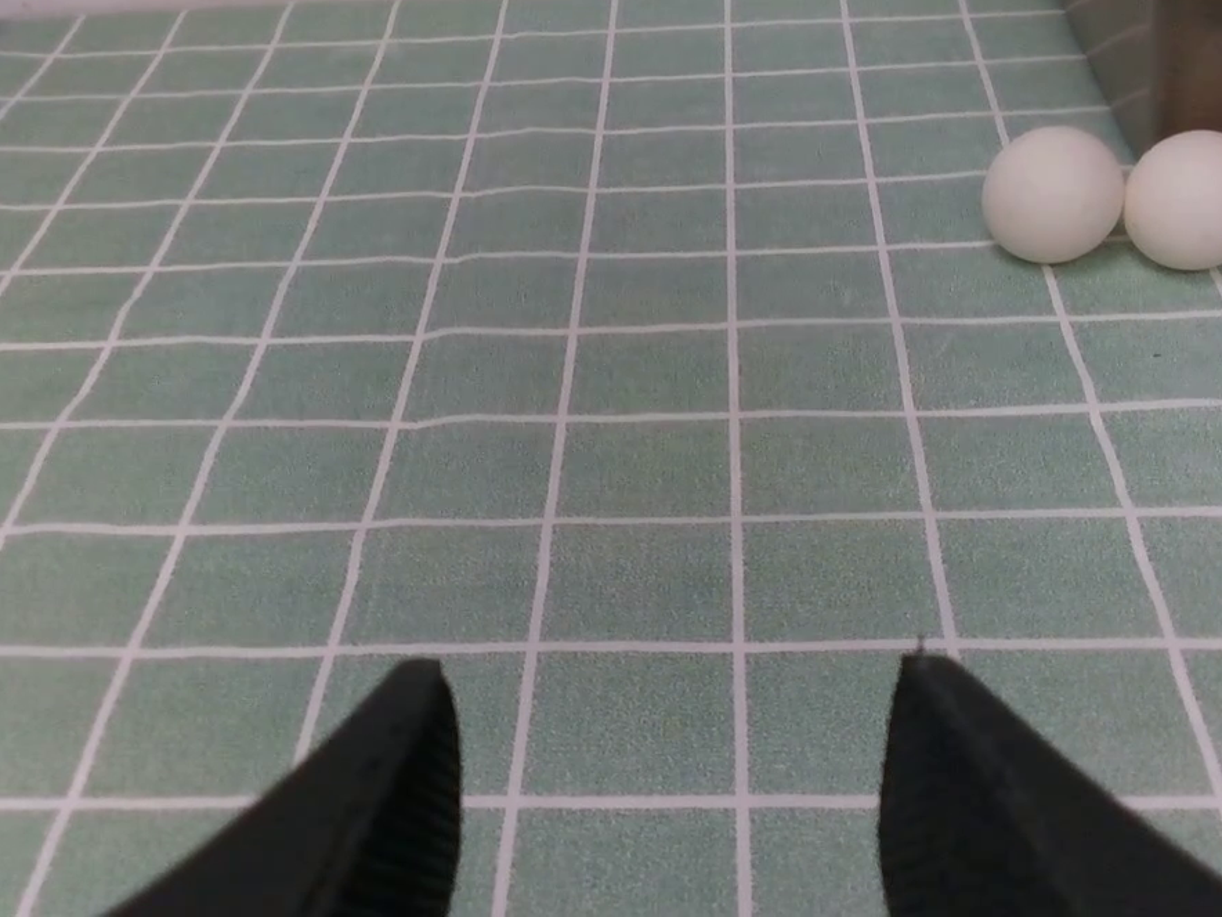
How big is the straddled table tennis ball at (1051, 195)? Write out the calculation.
Actual span ≈ 4.0 cm
Opposite edges: (982, 195), (1123, 195)
Apparent span = 1123 - 982 = 141 px
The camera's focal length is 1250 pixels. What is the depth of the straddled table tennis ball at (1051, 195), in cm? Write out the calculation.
Depth = focal length * actual span / apparent span = 1250 * 4.0 / 141 = 35.5 cm
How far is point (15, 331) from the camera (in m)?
0.393
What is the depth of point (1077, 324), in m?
0.364
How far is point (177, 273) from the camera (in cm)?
41.2
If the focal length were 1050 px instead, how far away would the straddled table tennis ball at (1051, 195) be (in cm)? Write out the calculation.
Depth = focal length * actual span / apparent span = 1050 * 4.0 / 141 = 29.8 cm
